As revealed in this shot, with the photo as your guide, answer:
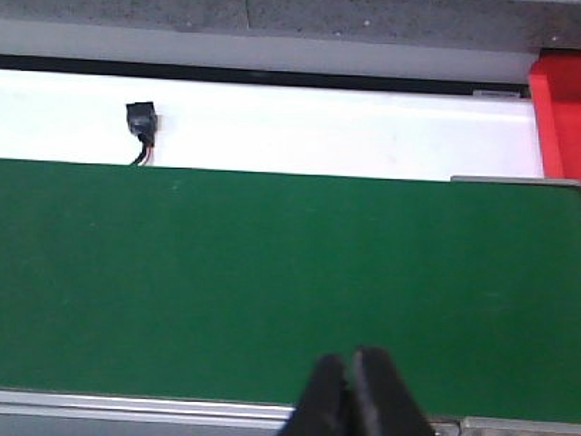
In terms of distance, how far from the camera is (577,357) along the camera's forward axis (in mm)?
317

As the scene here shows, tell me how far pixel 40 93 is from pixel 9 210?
0.709ft

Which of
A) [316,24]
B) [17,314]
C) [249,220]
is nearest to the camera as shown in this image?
[17,314]

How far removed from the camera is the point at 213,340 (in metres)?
0.337

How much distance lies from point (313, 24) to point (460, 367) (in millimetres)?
303

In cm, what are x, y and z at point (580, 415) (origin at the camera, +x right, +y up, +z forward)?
(12.6, -8.6, 29.7)

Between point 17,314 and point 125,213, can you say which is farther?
point 125,213

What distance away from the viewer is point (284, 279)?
359mm

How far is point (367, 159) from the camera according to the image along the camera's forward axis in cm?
51.7

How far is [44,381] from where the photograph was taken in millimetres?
327

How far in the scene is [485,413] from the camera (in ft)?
0.991

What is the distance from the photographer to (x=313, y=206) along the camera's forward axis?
0.392 metres

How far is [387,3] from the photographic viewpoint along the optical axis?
1.644 ft

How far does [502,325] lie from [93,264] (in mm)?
210

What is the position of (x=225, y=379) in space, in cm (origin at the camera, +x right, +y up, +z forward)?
(-2.9, -7.3, 32.1)

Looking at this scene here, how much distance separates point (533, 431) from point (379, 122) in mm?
302

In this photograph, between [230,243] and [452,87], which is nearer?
[230,243]

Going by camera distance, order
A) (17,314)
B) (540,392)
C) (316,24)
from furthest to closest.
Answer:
(316,24), (17,314), (540,392)

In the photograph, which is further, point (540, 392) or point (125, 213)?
point (125, 213)

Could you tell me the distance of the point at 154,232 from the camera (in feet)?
1.266

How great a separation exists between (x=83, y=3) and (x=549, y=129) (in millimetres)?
357

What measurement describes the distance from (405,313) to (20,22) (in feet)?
1.375

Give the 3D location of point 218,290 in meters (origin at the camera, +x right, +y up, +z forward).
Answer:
(-0.036, -0.036, 0.357)
